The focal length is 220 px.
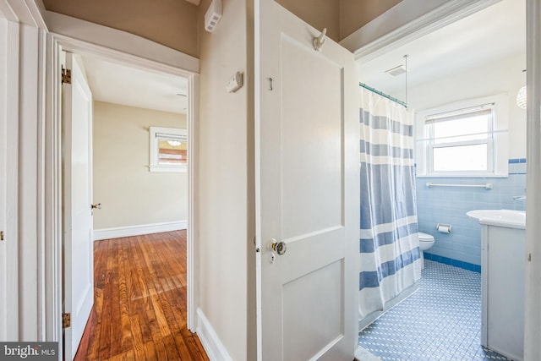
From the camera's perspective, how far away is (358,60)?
4.64ft

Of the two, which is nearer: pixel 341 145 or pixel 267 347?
pixel 267 347

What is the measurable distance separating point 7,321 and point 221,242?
3.61ft

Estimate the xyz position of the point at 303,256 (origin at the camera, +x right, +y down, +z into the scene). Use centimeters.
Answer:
(16, 37, 106)

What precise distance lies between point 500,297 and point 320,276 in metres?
1.33

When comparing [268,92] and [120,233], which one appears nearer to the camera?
[268,92]

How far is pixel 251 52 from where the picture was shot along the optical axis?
1075 millimetres

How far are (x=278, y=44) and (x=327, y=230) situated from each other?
0.94 m

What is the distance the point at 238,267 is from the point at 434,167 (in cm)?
328

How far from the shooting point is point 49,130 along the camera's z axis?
3.88ft

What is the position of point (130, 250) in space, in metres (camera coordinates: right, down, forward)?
(-2.22, 1.11, 3.45)

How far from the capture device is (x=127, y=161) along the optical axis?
4203 millimetres

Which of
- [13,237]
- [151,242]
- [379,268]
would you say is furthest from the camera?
[151,242]

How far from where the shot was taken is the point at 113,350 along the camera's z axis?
4.91ft

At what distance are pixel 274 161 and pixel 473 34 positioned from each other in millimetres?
2534

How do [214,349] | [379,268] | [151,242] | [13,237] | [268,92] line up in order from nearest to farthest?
[268,92], [13,237], [214,349], [379,268], [151,242]

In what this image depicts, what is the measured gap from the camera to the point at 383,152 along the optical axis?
77.6 inches

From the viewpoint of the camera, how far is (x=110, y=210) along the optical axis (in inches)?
159

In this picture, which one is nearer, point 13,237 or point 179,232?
point 13,237

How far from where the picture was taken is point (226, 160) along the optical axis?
127 centimetres

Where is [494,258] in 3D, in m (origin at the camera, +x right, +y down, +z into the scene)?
(1.52, 0.53, 1.48)

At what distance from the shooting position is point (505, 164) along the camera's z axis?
2.48 metres

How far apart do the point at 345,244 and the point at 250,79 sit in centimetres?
107
